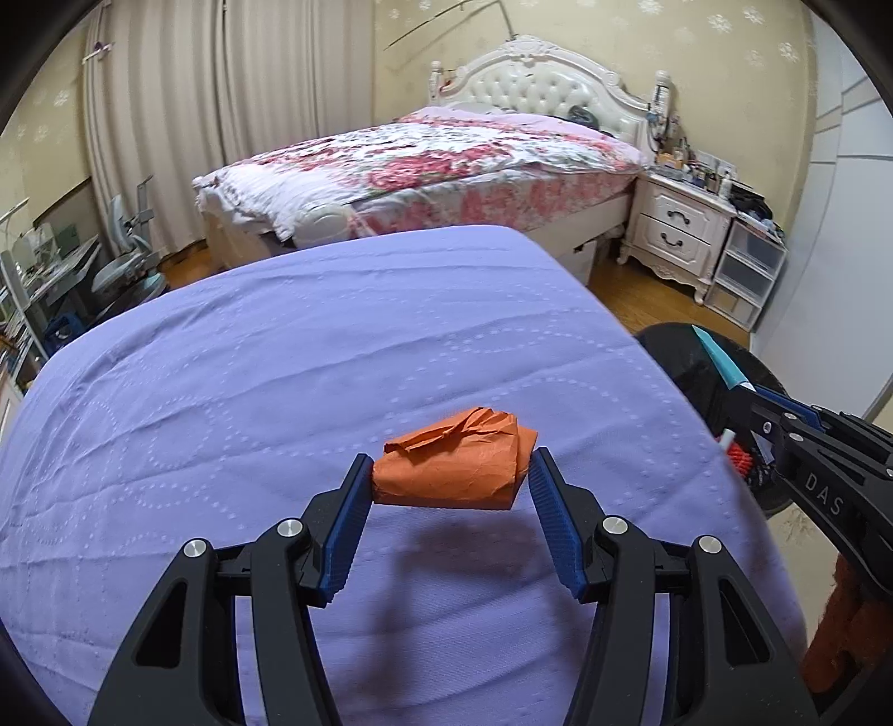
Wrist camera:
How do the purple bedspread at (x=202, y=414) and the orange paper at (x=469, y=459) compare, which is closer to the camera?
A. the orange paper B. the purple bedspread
A.
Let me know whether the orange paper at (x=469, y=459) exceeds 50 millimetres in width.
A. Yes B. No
B.
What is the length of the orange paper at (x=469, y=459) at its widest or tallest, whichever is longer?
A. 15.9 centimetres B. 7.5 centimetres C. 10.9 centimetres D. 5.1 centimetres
D.
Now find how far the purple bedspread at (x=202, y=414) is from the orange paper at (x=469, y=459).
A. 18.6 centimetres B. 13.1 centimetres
A.
